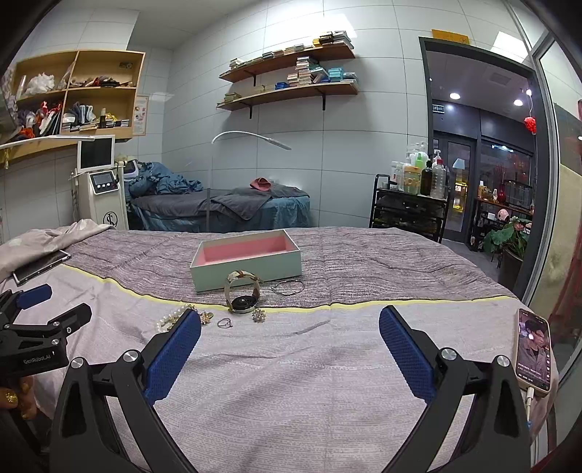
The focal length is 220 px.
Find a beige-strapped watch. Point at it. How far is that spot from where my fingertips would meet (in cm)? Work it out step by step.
Where the fingertips would meet: pixel (292, 306), depth ~ 12.9 cm
Beige-strapped watch: pixel (243, 304), depth ~ 31.5 cm
Ahead = object depth - fingertip depth = 31.5 - 12.9 = 18.6 cm
Right of the fingertips ~ -7.0 cm
Down from the fingertips ~ 5.1 cm
Straight-line distance = sqrt(ahead**2 + right**2 + down**2) = sqrt(18.6**2 + (-7.0)**2 + 5.1**2) = 20.5 cm
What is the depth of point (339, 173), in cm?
148.3
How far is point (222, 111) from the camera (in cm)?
184.6
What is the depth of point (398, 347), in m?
0.083
